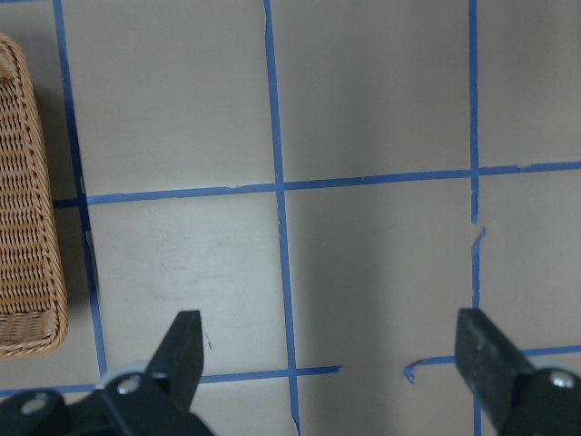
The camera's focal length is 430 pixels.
distance camera pixel column 498, row 244
A. 1.050 m B. 0.269 m C. 0.532 m D. 0.136 m
C
Could you estimate how far pixel column 492, row 31 is from the camera?
A. 1.011 m B. 0.707 m C. 0.495 m D. 1.443 m
C
Pixel column 87, row 64 is how far from the camera?
A. 0.490 m B. 0.253 m
A
What's the straight distance from pixel column 248, row 251 over to pixel column 523, row 366?
A. 0.627 m B. 0.207 m C. 0.299 m D. 0.433 m
D
Depth estimate for pixel column 323, row 252, please.
A. 0.925 m B. 0.527 m
B
How far away from the viewer does pixel column 487, row 409 sit?
A. 0.843 m B. 0.231 m C. 0.442 m D. 0.121 m
D
Is distance camera to pixel column 248, row 251 smaller than 1 m?
A. No B. Yes
B
